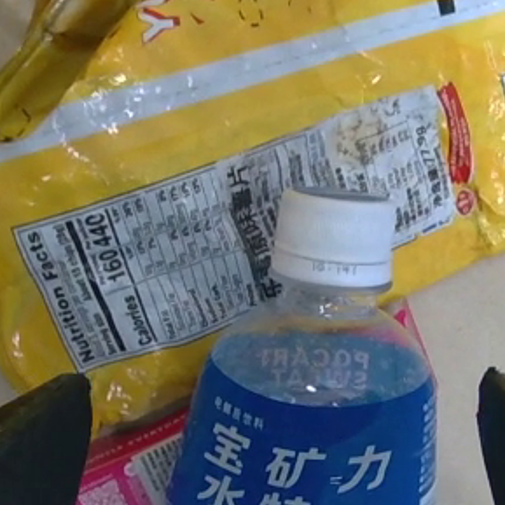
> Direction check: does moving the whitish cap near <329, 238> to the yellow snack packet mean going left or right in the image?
left
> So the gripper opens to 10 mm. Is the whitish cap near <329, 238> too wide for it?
yes
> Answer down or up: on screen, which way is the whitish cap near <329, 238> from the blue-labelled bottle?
up
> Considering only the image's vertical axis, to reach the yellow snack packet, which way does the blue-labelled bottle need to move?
up
